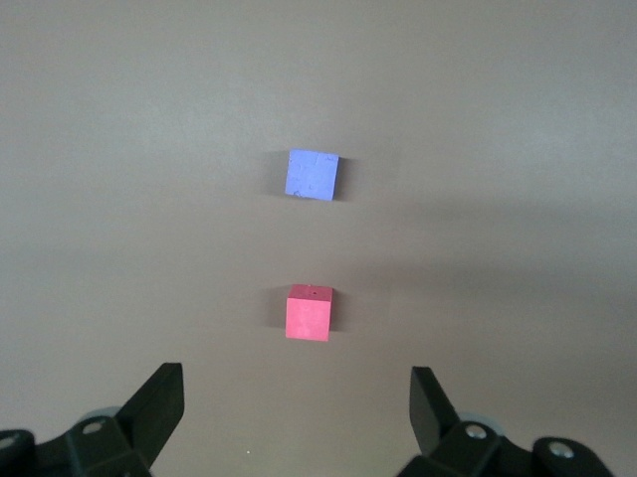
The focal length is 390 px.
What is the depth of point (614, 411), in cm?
59.4
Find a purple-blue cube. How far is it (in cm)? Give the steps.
Position in the image: (311, 168)
Opposite edges: (288, 171), (334, 177)
Apparent span = √((334 - 288)² + (177 - 171)²) = 46 px
Real span ≈ 5.9 cm
Distance from the camera = focal length · real span / apparent span = 390 · 5.9 / 46 = 50.0 cm
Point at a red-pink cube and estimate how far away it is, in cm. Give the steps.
Position in the image: (309, 302)
Opposite edges: (305, 339), (311, 286)
Apparent span = √((311 - 305)² + (339 - 286)²) = 53 px
Real span ≈ 7.7 cm
Distance from the camera = focal length · real span / apparent span = 390 · 7.7 / 53 = 56.7 cm
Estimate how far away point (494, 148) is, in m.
0.526
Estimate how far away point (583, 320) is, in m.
0.568
